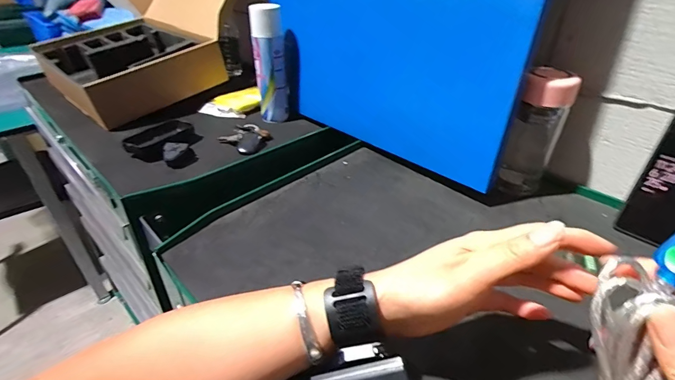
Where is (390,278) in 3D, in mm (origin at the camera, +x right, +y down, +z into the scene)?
(36, 60, 247)

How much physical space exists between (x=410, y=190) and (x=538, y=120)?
184 mm

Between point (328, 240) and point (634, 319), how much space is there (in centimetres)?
30.2

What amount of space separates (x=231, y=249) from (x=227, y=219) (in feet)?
0.197

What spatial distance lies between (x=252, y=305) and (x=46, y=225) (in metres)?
2.439

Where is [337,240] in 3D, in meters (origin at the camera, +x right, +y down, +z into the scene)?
(0.000, 0.061, 0.441)

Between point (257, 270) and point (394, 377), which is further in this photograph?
point (257, 270)

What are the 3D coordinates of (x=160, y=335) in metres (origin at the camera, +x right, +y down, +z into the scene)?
(-0.129, 0.107, 0.266)

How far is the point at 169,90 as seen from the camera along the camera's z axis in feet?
2.553

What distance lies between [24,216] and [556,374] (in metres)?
2.629

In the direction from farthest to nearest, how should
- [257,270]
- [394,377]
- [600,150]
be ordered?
1. [600,150]
2. [257,270]
3. [394,377]

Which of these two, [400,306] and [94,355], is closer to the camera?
[400,306]

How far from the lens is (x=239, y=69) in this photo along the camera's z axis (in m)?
0.900

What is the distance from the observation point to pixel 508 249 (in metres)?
0.230

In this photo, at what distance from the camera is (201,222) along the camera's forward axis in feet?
1.409

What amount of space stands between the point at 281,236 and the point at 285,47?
15.06 inches

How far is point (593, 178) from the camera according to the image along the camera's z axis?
1.633ft

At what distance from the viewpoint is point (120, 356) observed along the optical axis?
26.4cm

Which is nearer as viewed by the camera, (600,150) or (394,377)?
(394,377)

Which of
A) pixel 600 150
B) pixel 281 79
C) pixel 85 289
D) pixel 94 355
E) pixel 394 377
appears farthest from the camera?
pixel 85 289

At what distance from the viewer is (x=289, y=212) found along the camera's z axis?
0.459 metres

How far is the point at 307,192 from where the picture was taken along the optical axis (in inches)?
19.84

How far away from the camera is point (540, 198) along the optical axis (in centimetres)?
50.3
